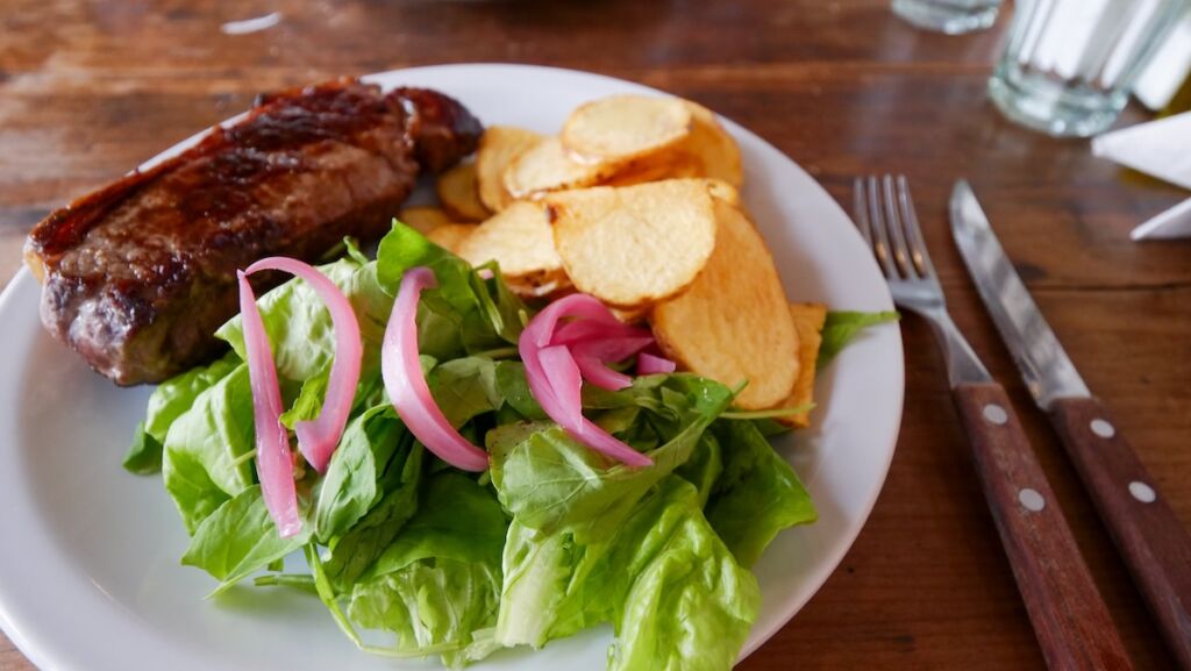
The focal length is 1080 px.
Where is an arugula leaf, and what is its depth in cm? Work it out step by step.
Position in the image: (584, 473)
Endpoints: (503, 501), (732, 397)
Span in pixels = sqrt((732 - 503)^2 + (501 - 397)^2) = 252 px
Physical span: about 6.0 cm
Depth = focal length * physical span / span in pixels = 1080 * 6.0 / 252 = 25.7 cm
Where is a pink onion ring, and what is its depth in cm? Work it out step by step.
Position in the image: (269, 420)
Endpoints: (241, 272), (289, 536)
Span in pixels = sqrt((289 - 241)^2 + (536 - 272)^2) = 268 px
Physical span: about 6.8 cm
Depth = focal length * physical span / span in pixels = 1080 * 6.8 / 268 = 27.4 cm
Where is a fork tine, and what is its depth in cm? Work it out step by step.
Position in the image: (896, 230)
Endpoints: (884, 177), (907, 278)
Span in pixels = sqrt((907 - 884)^2 + (278 - 177)^2) = 104 px
Physical span: about 3.9 cm
Depth = focal length * physical span / span in pixels = 1080 * 3.9 / 104 = 40.5 cm
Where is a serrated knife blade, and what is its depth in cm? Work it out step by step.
Position in the image: (1012, 304)
Endpoints: (953, 190), (1062, 397)
Span in pixels = sqrt((1062 - 953)^2 + (397 - 190)^2) = 234 px
Physical span: about 8.1 cm
Depth = focal length * physical span / span in pixels = 1080 * 8.1 / 234 = 37.4 cm
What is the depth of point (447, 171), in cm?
39.9
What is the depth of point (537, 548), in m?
0.26
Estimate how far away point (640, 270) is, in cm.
30.8
